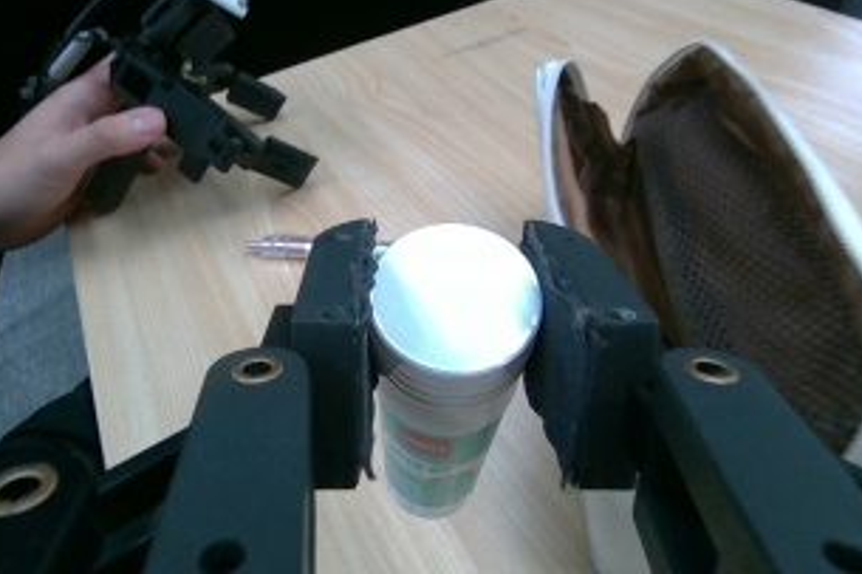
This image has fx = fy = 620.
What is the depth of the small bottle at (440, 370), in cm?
8.8
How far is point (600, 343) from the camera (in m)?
0.073
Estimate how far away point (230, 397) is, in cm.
6.5
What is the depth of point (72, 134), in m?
0.345
